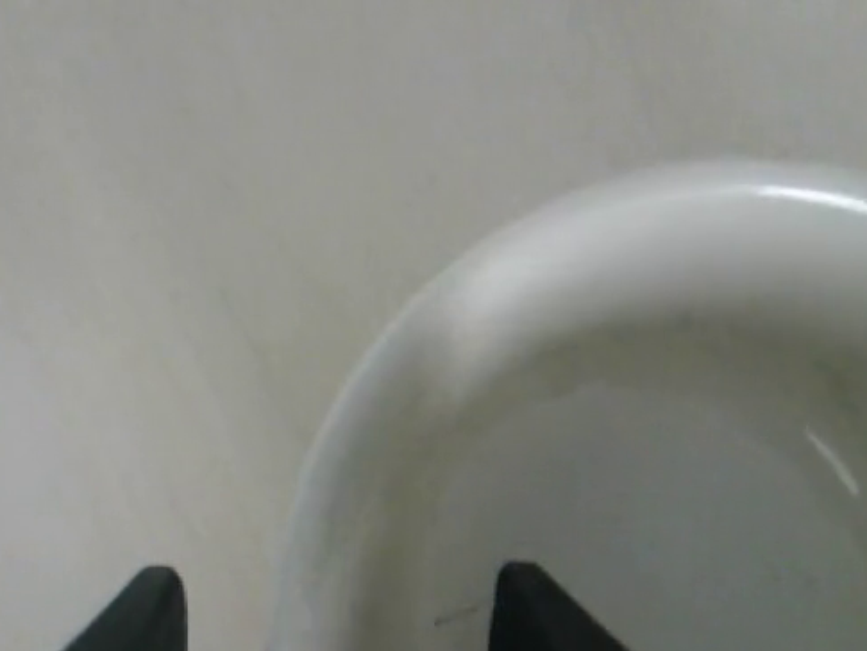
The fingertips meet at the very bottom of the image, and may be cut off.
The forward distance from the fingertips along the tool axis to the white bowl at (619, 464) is 4.2 cm.
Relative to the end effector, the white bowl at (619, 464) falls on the right.
